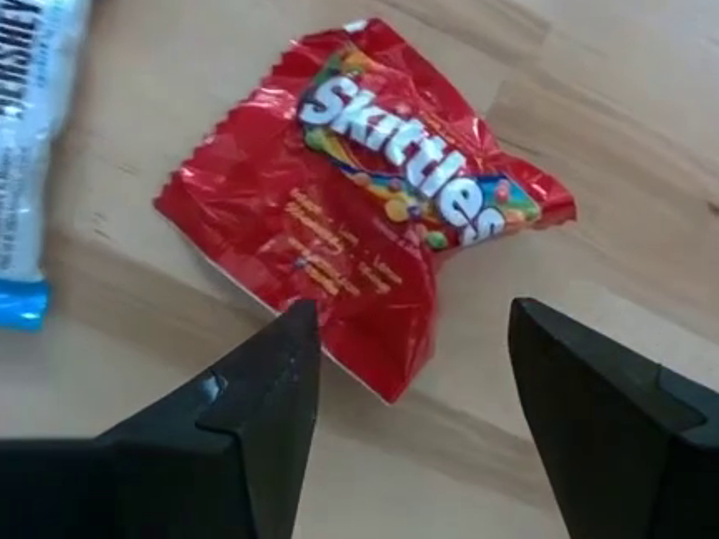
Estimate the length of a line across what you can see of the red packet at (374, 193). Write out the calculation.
True size ≈ 6.7 cm
Edge pixels: (269, 307), (463, 99)
Size in the image = √((463 − 269)² + (307 − 99)²) = 284 px
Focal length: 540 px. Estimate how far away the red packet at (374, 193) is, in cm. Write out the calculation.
Distance = focal length × true size / size in the image = 540 × 6.7 / 284 = 12.7 cm
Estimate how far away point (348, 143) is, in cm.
12.3
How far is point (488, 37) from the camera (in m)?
0.14
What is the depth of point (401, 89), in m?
0.13
